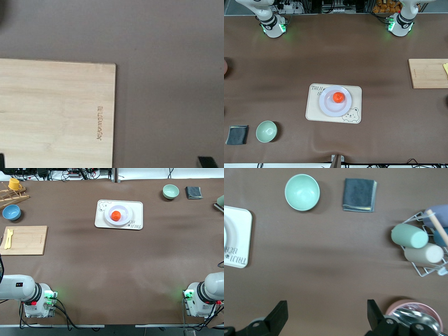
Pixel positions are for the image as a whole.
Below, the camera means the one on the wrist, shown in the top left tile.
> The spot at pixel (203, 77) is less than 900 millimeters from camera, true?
Yep.
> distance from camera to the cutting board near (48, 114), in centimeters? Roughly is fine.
About 65 centimeters.
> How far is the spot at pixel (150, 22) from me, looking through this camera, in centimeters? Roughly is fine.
About 61 centimeters.
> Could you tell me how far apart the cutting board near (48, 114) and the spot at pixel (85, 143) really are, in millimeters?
About 93 millimeters.
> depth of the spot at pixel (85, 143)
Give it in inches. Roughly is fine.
About 26 inches.
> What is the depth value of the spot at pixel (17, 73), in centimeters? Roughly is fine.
About 64 centimeters.
